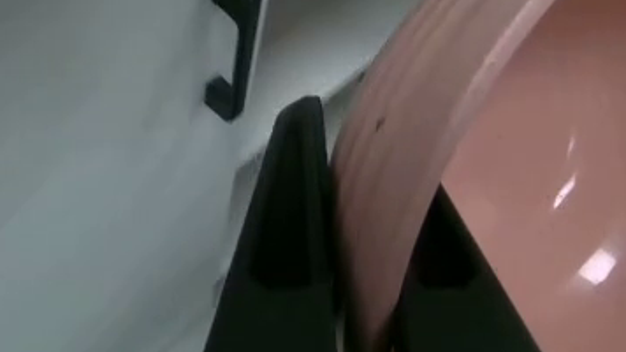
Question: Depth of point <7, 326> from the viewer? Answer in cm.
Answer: About 33.3 cm.

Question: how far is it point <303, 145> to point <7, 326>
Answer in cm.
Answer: About 30.1 cm.

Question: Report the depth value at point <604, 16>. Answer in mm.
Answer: About 138 mm.

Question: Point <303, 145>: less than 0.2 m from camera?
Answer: Yes.

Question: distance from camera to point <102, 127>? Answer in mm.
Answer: About 276 mm.

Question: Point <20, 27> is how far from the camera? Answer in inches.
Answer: About 7.8 in.

